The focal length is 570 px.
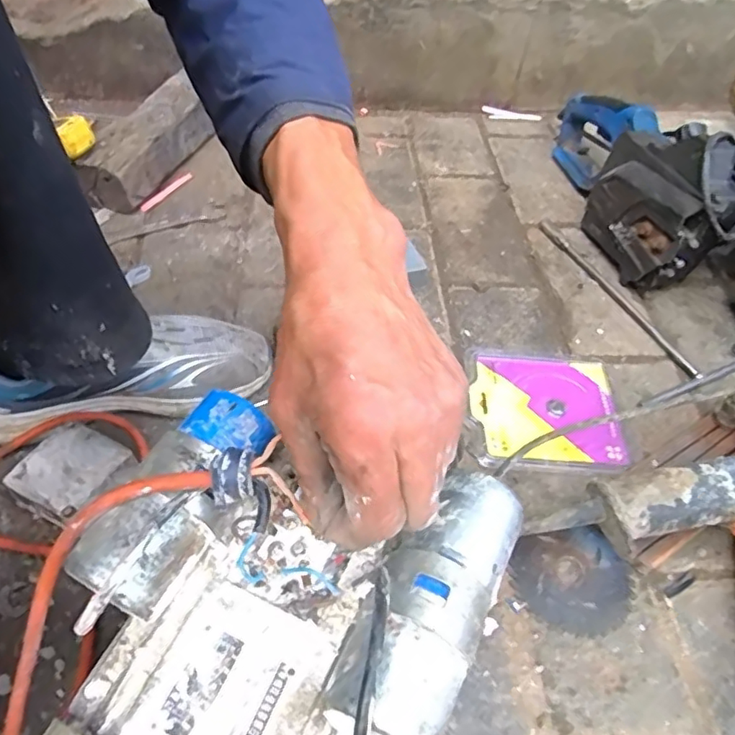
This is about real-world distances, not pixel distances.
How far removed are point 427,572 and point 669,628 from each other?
31.5cm

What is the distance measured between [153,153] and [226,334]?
350 millimetres

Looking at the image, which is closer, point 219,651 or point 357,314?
point 357,314

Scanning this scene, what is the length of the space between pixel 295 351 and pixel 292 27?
175 millimetres

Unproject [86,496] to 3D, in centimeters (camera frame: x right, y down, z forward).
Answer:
(-22.5, 10.3, 45.7)

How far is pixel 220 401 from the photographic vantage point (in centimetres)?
31.4

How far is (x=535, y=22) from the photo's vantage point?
3.102 feet

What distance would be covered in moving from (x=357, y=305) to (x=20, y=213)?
7.51 inches

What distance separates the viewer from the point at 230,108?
304 mm

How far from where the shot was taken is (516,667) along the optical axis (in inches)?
17.06

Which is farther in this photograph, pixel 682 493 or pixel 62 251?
pixel 682 493

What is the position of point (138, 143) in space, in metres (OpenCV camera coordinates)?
(-0.296, -0.290, 0.739)

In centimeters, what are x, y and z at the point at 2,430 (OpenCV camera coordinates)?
(-32.1, 5.6, 50.2)

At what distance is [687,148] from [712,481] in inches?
16.57

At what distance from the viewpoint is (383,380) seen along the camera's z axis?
0.234 metres

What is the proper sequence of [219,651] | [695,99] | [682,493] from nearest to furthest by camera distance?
[219,651]
[682,493]
[695,99]

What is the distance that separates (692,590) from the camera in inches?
18.89

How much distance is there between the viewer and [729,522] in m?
0.429

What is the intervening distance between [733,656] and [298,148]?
0.495m

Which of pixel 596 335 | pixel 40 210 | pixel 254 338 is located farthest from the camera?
pixel 596 335

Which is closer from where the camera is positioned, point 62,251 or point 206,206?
point 62,251

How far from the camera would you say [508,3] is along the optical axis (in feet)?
3.057

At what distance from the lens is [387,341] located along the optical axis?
0.805 ft
